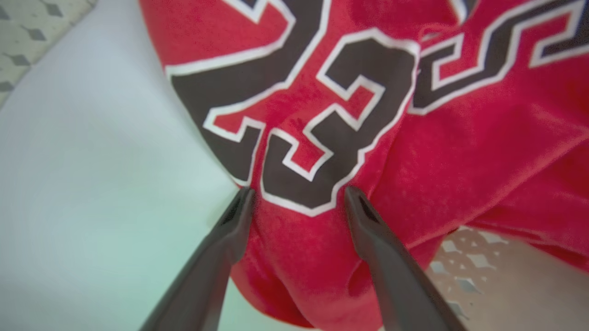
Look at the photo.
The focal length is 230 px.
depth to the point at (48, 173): 9.4 cm
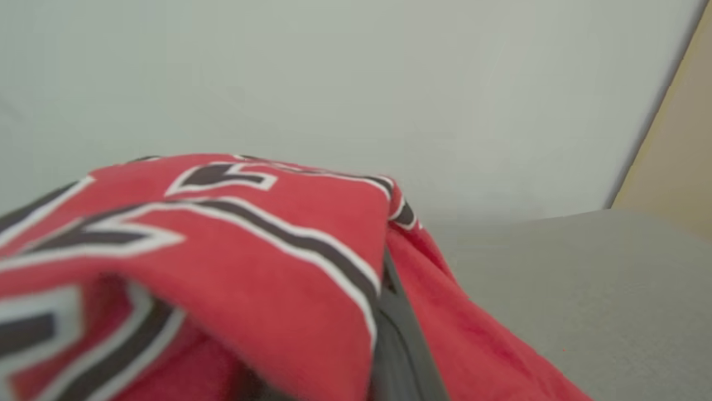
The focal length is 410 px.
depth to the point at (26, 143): 45.5 cm
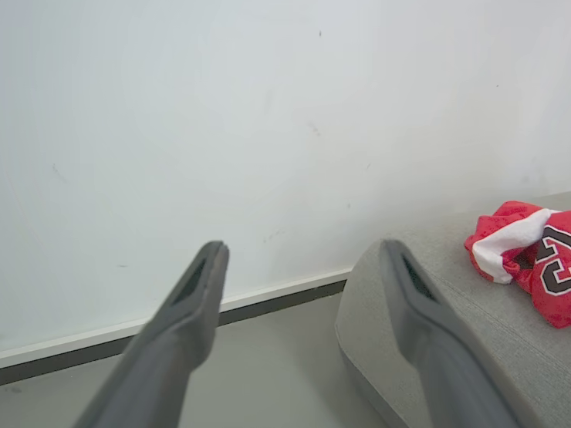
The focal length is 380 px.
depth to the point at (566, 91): 110.0 cm
